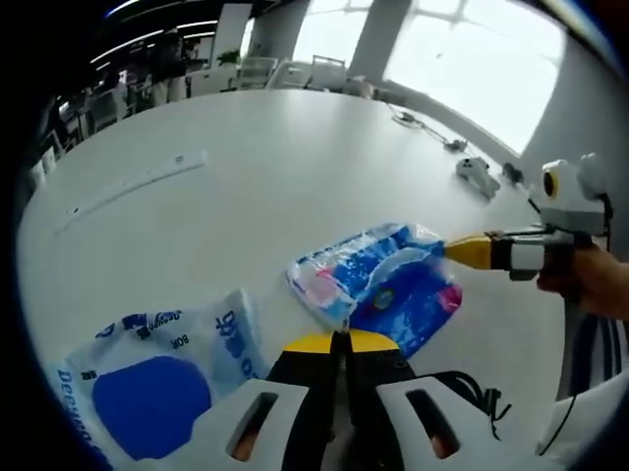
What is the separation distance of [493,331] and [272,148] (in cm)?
37.4

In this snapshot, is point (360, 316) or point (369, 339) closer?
point (369, 339)

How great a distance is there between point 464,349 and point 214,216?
258mm

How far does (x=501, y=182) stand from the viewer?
2.077 ft

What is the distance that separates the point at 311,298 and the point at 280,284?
2.7cm

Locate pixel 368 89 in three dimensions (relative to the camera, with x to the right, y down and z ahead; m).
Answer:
(0.294, -1.352, 1.476)

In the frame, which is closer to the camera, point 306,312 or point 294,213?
point 306,312

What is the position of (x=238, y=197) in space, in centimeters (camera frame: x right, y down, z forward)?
(-9.9, -4.6, 19.5)

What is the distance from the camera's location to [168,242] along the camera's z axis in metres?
0.139

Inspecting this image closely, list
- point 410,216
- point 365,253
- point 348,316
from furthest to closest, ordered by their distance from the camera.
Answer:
1. point 410,216
2. point 365,253
3. point 348,316

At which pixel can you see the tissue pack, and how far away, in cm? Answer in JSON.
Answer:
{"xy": [378, 285], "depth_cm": 13.5}

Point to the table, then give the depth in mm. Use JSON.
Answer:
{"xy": [246, 186], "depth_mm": 209}

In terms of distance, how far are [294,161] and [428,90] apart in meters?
2.231

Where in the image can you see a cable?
(423, 126)

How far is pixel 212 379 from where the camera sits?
83 millimetres

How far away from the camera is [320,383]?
0.067 metres

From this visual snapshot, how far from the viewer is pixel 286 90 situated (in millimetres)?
671

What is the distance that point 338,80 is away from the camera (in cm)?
163.5

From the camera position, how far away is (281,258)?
0.531 ft

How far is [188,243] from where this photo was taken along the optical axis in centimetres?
14.5
